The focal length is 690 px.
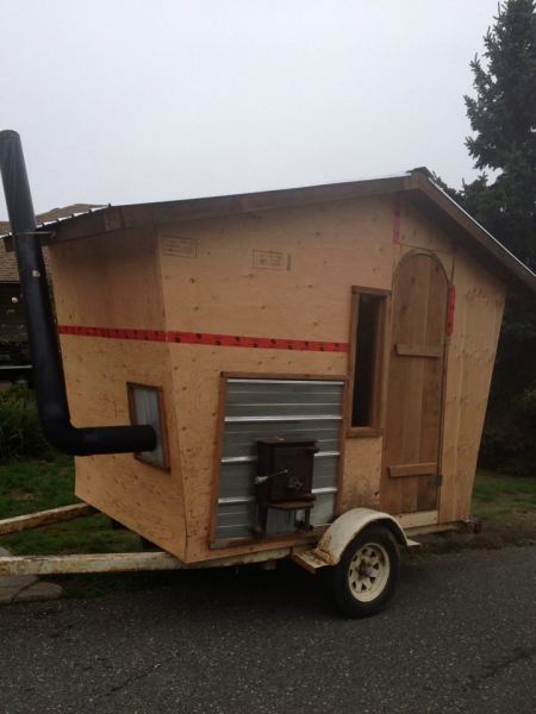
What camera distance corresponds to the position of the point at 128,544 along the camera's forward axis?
20.9 feet

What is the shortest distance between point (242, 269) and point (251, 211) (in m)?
0.40

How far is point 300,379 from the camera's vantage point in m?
5.00

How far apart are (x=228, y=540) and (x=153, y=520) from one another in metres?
0.62

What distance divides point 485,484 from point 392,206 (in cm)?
640

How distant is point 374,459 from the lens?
555 centimetres

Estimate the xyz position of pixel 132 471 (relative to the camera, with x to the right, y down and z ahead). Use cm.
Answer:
(-102, 87, 518)

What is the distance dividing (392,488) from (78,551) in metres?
2.82

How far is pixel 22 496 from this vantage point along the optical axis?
827 cm

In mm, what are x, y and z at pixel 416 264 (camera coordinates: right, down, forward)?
(1258, -783, 5828)

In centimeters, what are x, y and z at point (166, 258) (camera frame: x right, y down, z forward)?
(-65, -63, 438)

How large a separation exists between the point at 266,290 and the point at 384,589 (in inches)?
96.3

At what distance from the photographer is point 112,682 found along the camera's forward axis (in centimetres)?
388

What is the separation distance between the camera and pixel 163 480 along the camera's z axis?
15.6 feet

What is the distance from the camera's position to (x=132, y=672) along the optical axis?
3996 millimetres

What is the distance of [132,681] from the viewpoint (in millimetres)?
3900

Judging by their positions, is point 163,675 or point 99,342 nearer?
point 163,675

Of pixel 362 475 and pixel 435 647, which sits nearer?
pixel 435 647

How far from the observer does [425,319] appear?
19.3 ft

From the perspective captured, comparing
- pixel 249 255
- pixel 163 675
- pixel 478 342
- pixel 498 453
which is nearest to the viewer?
pixel 163 675

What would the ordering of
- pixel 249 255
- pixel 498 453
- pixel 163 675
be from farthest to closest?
pixel 498 453, pixel 249 255, pixel 163 675

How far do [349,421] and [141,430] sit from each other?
163 centimetres

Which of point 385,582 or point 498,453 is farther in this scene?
point 498,453
